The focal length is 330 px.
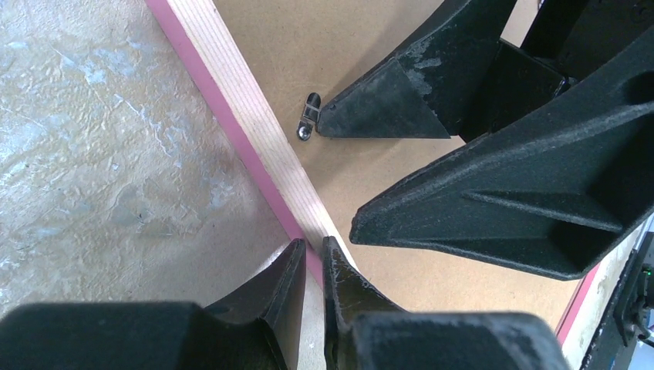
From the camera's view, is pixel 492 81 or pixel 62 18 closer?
pixel 62 18

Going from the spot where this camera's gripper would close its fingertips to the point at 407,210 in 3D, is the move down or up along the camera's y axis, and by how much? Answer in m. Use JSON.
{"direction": "up", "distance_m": 0.018}

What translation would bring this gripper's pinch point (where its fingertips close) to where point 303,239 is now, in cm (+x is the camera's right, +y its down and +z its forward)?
(-0.5, -0.2, 0.4)

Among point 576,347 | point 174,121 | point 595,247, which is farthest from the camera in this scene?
point 576,347

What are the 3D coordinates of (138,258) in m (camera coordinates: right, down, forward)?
(-0.074, 0.027, 0.125)

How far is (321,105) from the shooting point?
15.9cm

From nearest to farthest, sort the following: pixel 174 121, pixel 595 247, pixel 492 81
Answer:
pixel 595 247 < pixel 174 121 < pixel 492 81

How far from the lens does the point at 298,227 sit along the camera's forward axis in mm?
148

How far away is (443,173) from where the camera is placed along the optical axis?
0.303 ft

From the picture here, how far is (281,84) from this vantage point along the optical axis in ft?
0.48

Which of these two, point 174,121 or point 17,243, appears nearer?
point 17,243

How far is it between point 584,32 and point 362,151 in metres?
0.10

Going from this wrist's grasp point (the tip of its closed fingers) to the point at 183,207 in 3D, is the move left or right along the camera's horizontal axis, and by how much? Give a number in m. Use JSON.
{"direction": "left", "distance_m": 0.053}

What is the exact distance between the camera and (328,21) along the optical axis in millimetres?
159

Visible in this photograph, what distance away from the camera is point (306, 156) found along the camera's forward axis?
156 mm

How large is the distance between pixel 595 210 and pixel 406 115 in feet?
0.28

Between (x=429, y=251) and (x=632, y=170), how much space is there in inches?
5.21

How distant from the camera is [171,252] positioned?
0.432 feet

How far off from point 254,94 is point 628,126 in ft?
0.39

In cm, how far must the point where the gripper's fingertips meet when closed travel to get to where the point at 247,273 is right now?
3.4

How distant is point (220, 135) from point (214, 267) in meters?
0.06

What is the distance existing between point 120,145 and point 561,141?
0.459ft

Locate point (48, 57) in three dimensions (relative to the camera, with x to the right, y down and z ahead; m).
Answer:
(-0.093, -0.043, 0.108)

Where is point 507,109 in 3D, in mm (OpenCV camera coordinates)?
(77, -35, 145)

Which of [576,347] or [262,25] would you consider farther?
[576,347]

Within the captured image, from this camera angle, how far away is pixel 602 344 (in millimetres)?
435

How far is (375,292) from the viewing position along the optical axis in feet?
0.28
